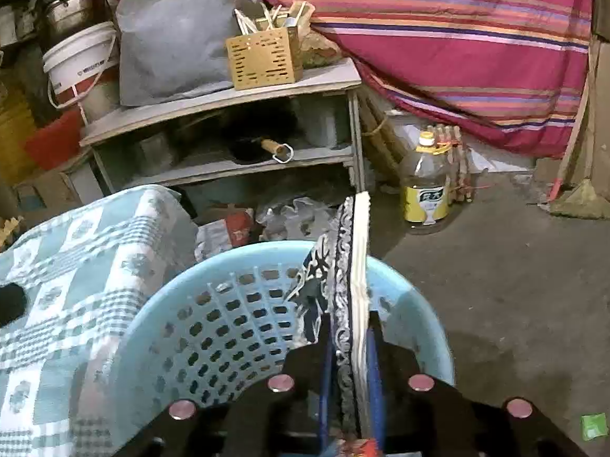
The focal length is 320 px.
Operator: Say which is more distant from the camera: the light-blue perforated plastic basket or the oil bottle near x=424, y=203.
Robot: the oil bottle
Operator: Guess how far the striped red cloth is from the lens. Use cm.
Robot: 77.8 cm
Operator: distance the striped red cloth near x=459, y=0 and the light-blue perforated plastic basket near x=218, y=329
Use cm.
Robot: 109.1 cm
